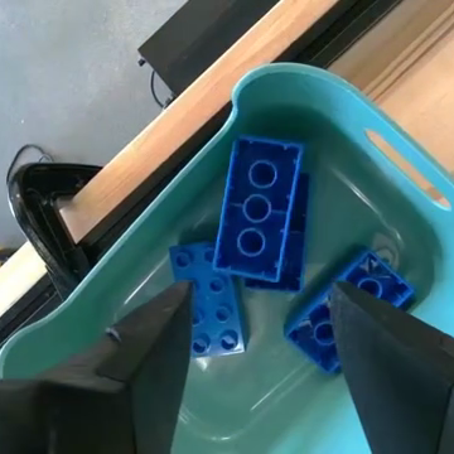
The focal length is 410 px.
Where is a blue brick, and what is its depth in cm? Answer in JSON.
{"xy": [368, 273], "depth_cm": 21.7}
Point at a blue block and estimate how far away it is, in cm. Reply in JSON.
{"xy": [264, 162], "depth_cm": 18.6}
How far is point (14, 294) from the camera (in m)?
0.251
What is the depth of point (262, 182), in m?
0.191
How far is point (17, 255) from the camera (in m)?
0.257
